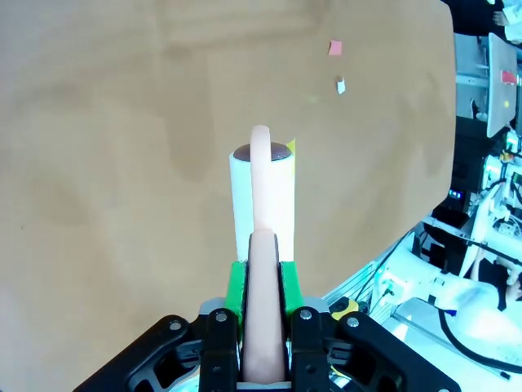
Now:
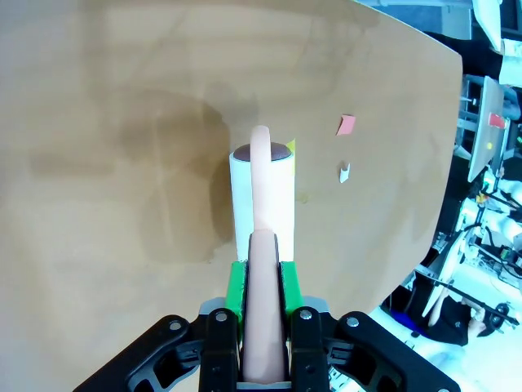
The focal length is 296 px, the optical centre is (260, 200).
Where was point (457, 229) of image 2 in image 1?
[483, 187]
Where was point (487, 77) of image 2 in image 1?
[491, 34]
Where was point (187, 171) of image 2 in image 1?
[215, 69]
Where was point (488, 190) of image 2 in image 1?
[512, 150]
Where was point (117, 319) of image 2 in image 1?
[164, 184]
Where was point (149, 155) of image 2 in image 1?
[189, 56]
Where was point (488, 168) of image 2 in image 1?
[510, 129]
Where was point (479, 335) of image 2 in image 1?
[516, 300]
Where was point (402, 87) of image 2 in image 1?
[384, 24]
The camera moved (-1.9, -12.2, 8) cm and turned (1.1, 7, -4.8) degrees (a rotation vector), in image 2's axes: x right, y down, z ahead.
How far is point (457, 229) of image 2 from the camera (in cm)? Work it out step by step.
Match in image 1: (483, 187)
Lens distortion: too large to triangulate
Estimated depth ≈ 151.4 cm
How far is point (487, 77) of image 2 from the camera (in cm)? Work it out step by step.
Match in image 1: (491, 34)
Lens distortion: too large to triangulate
Estimated depth ≈ 112.2 cm
